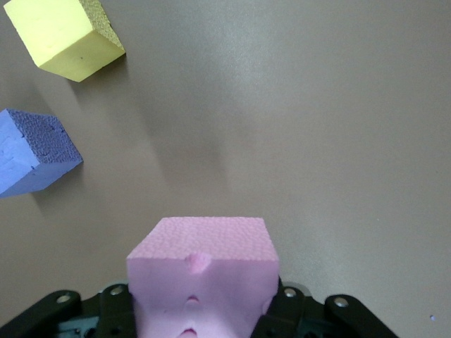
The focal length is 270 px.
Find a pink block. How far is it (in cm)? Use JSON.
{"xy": [204, 272], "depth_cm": 9.7}
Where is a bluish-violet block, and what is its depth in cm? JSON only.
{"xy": [38, 151], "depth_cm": 24.7}
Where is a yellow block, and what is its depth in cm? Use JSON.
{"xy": [68, 35], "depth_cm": 22.9}
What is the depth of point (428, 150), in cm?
26.9
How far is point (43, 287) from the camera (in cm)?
32.4
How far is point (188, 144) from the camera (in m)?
0.289
